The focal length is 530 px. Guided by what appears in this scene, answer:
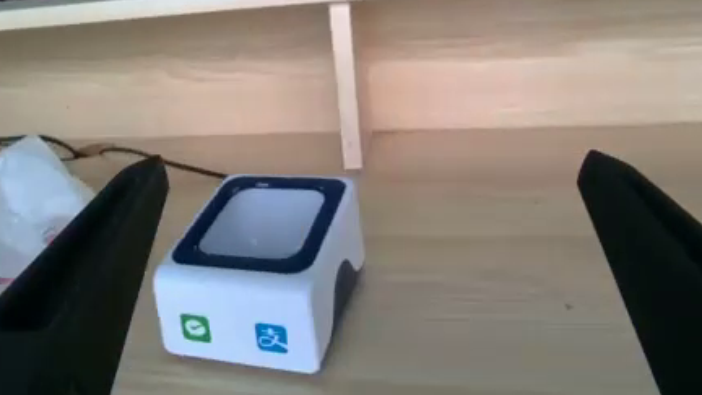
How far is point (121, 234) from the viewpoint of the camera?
0.094 m

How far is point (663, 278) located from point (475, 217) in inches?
13.61

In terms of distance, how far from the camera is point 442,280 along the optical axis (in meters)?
0.367

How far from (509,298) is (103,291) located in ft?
0.982

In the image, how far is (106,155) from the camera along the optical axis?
0.645 metres

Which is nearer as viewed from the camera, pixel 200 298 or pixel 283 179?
pixel 200 298

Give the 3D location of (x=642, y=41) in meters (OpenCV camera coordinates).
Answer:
(0.289, -0.155, 0.533)

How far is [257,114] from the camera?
643mm

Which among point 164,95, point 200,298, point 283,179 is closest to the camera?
point 200,298

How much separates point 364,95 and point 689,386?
503mm

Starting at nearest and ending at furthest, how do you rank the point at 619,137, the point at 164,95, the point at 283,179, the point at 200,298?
the point at 200,298
the point at 283,179
the point at 619,137
the point at 164,95

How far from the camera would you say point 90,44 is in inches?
25.19

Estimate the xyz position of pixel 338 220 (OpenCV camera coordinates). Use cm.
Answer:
(-0.8, 1.5, 32.5)

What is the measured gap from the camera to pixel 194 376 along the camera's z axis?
1.001 feet

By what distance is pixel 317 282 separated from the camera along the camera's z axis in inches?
11.25

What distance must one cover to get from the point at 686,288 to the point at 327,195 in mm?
265

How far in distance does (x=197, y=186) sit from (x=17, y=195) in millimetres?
159

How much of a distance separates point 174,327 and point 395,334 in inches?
5.17

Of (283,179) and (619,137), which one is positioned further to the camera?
(619,137)

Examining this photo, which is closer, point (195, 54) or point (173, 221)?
point (173, 221)

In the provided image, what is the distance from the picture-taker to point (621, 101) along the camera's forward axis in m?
0.564

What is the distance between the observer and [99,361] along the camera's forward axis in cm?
8.5

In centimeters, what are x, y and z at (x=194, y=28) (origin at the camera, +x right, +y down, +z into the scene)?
(-18.4, -19.6, 61.3)
